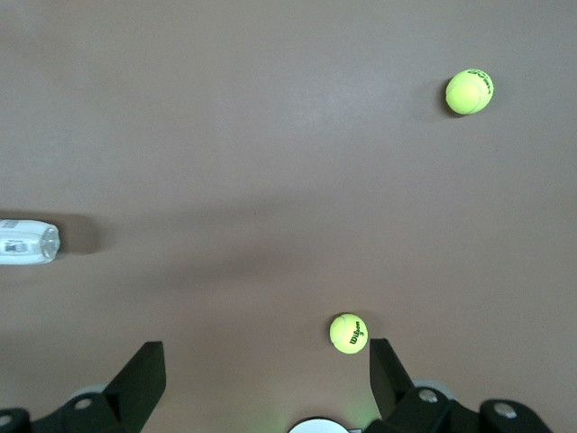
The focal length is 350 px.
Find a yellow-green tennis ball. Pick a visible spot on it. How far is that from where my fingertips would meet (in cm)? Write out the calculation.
Where the fingertips would meet: pixel (267, 345), depth ~ 16.4 cm
Yellow-green tennis ball: pixel (470, 89), depth ~ 52.4 cm
Forward = object depth - fingertip depth = 52.4 - 16.4 = 36.0 cm
Right of the fingertips ~ 28.3 cm
Down from the fingertips ~ -25.4 cm
Total distance = sqrt(forward**2 + right**2 + down**2) = sqrt(36.0**2 + 28.3**2 + (-25.4)**2) = 52.4 cm
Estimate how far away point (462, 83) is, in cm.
52.9
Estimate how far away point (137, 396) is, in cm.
12.3
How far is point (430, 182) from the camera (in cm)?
61.2
